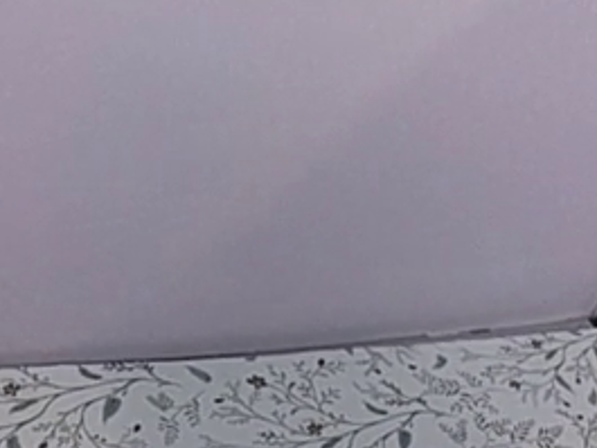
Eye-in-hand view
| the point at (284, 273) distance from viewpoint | 74.8 cm |
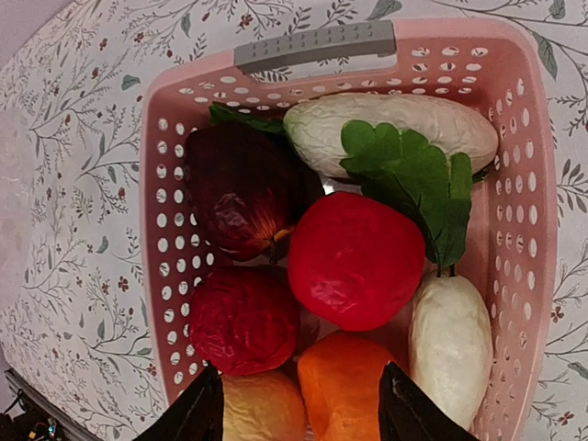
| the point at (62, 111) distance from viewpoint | 32.7 cm |
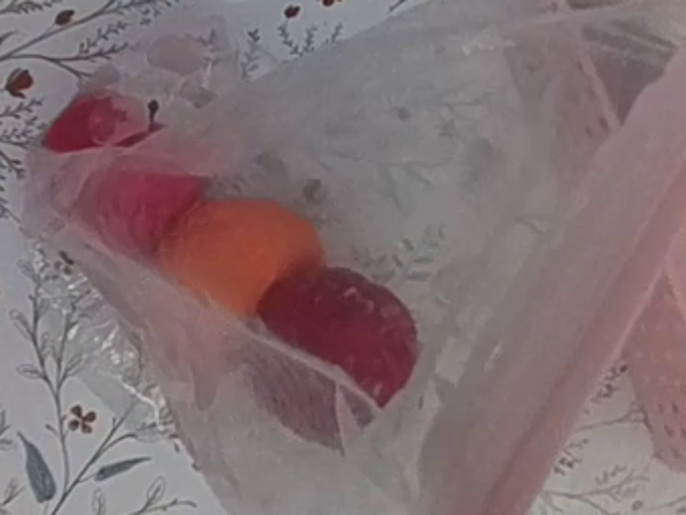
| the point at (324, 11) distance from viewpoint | 35.2 cm |
